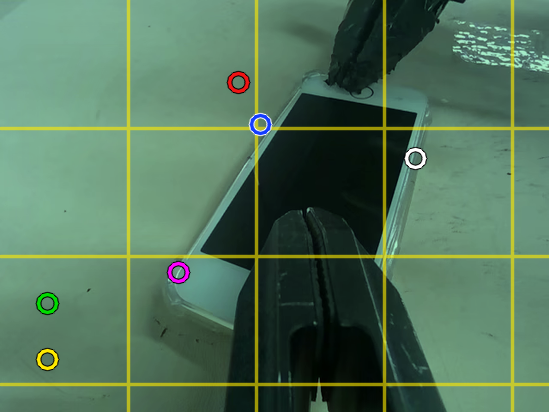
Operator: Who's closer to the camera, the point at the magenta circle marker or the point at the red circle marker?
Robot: Looks like the point at the magenta circle marker.
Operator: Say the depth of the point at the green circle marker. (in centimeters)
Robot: Approximately 10.0 cm.
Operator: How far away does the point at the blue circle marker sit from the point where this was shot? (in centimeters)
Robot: Its depth is about 14.6 cm.
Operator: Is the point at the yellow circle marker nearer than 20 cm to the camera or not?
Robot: yes
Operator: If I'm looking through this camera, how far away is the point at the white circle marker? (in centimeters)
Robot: Its depth is about 13.3 cm.
